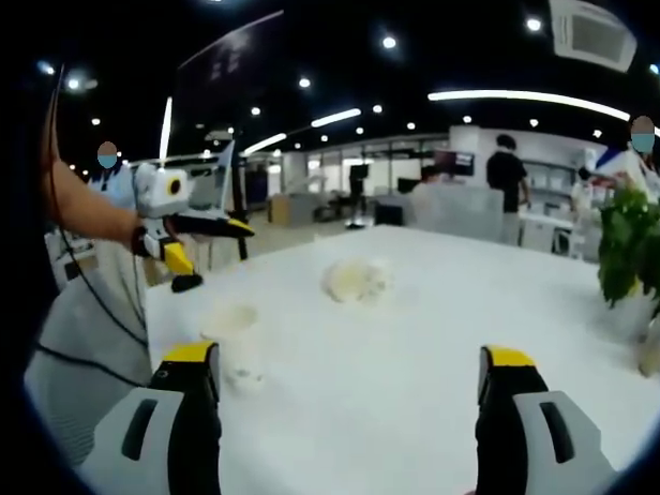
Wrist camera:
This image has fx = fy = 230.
Q: quick check: the spot at <315, 344> or the cup at <231, 341> closer to cam?
A: The cup at <231, 341>.
Q: Which one is less deep in the scene, the spot at <372, 192> or the spot at <284, 372>?
A: The spot at <284, 372>.
Q: Is the spot at <315, 340> farther from the camera than the spot at <324, 171>, or is it the other way around?
A: The spot at <324, 171>.
Q: how far the cup at <231, 341> from the spot at <284, 372>
(Unit: metres)
A: 0.110 meters.
Q: What's the range from the camera to the spot at <521, 343>? (Unit: metres)
A: 0.250 meters.
